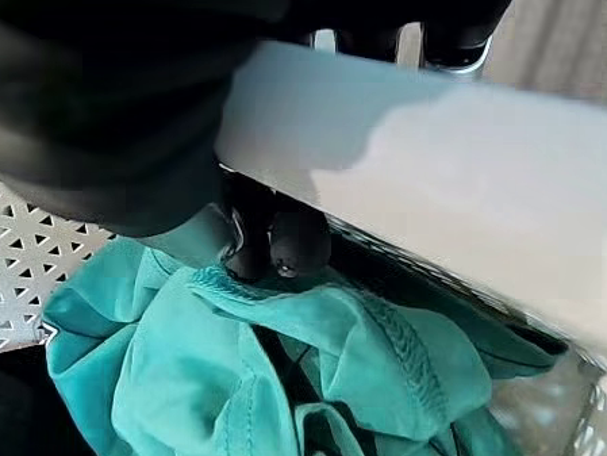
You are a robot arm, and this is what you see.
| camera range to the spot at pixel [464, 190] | 60 millimeters |
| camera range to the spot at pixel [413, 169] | 64 millimeters |
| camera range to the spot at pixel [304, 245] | 98 millimeters |
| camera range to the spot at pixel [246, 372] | 119 millimeters |
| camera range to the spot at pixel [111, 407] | 174 millimeters |
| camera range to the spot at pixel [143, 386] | 150 millimeters |
